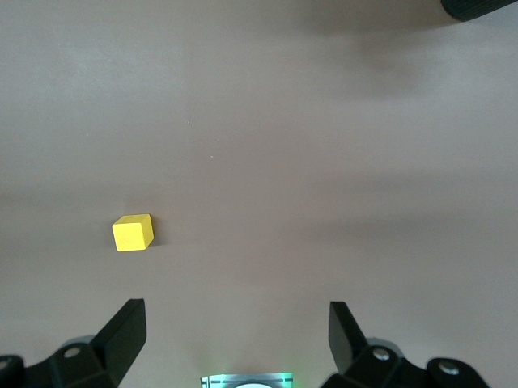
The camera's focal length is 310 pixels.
Still short of the yellow block after the jaws advance 190 mm straight ahead? Yes or no? -> yes
sideways offset the yellow block vs gripper
No need to be exact. -> Probably 196 mm to the left.
